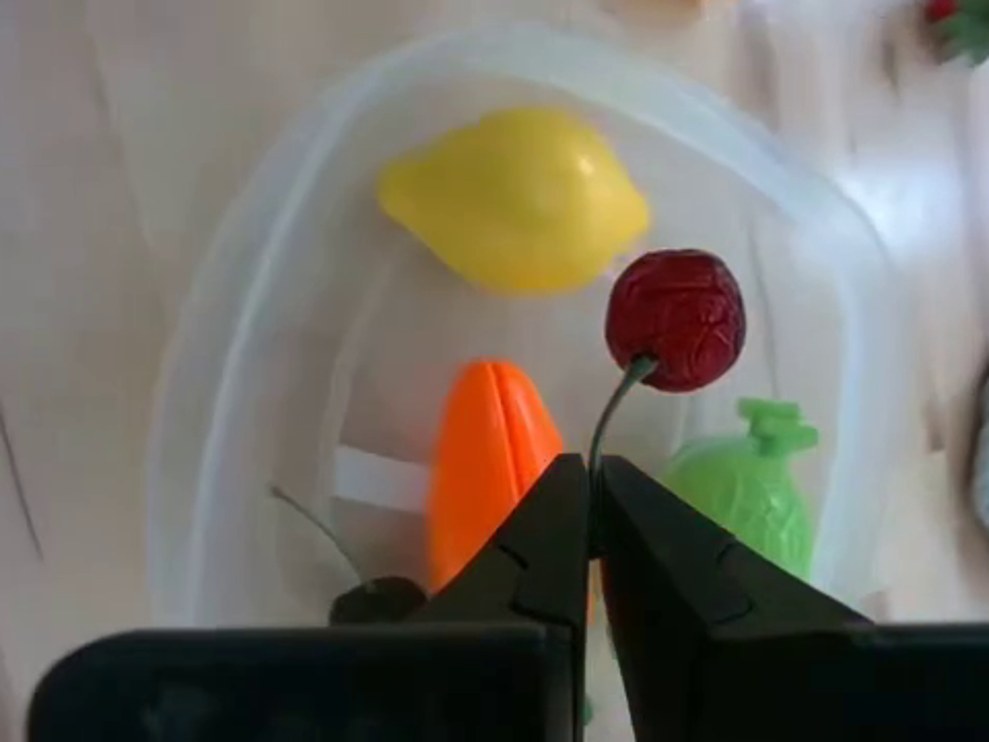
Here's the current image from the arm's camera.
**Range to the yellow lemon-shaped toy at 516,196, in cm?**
14.5 cm

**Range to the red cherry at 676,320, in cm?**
11.4 cm

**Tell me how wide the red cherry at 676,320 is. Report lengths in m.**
0.024 m

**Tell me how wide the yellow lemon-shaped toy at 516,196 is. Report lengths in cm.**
4.8 cm

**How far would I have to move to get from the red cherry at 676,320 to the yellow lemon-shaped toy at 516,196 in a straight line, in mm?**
51 mm

